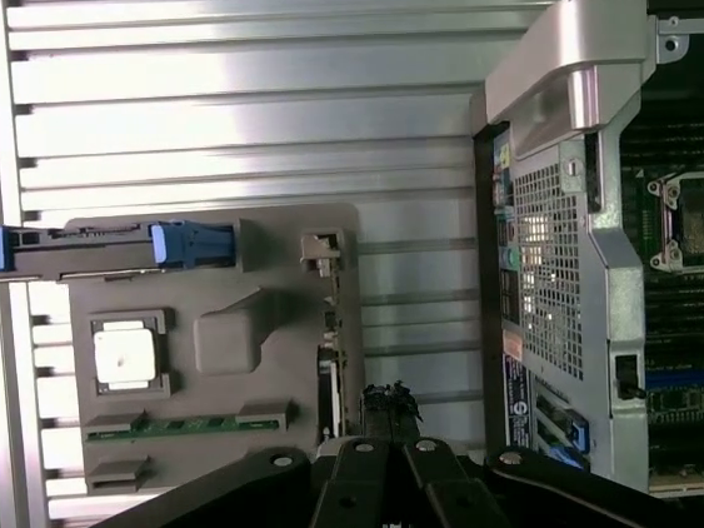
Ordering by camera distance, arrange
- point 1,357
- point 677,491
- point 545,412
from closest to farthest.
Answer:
point 545,412
point 677,491
point 1,357

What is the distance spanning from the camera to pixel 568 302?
0.25 metres

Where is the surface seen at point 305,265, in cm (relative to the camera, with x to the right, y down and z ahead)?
(-3.1, 0.1, 33.5)

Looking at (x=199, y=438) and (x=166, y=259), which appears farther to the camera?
(x=199, y=438)

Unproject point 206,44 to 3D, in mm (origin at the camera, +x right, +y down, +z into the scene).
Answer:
(-110, -166, 372)

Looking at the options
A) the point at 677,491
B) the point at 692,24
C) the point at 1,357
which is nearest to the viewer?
the point at 692,24

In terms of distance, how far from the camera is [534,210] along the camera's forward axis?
11.37 inches

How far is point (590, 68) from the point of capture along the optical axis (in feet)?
0.69

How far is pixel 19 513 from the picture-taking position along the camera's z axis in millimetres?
388

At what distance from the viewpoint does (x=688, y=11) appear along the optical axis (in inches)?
8.14

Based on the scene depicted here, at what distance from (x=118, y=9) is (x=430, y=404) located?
1.263ft

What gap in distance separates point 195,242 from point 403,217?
0.17 metres

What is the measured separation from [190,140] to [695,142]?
0.38 metres

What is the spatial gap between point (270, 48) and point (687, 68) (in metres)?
0.28

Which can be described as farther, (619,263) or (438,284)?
(438,284)

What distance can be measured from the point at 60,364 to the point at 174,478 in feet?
0.41

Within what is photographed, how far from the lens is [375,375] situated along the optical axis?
0.38m

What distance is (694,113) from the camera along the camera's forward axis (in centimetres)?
35.4

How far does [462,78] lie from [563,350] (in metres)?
0.22

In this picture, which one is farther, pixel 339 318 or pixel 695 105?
pixel 695 105

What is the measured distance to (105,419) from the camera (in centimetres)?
36.3

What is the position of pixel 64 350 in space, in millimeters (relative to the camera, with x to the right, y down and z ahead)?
(-221, 67, 381)

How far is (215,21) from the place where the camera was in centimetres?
37.1
